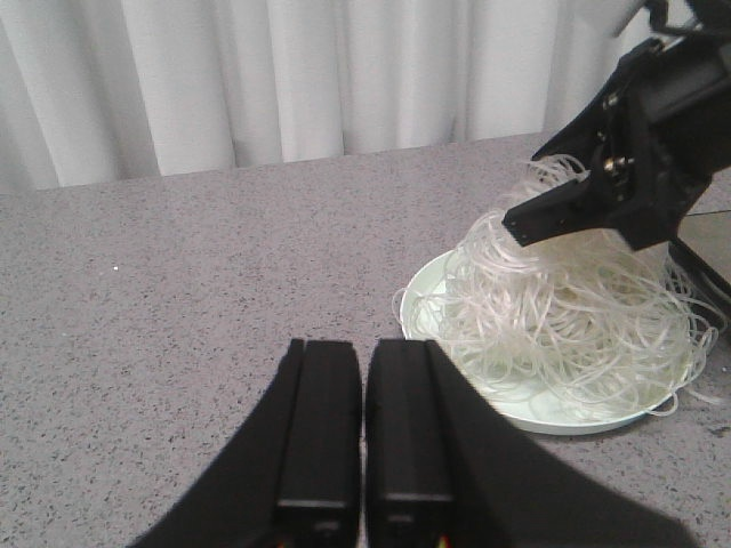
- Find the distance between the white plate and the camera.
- Approx. 32.8 centimeters.
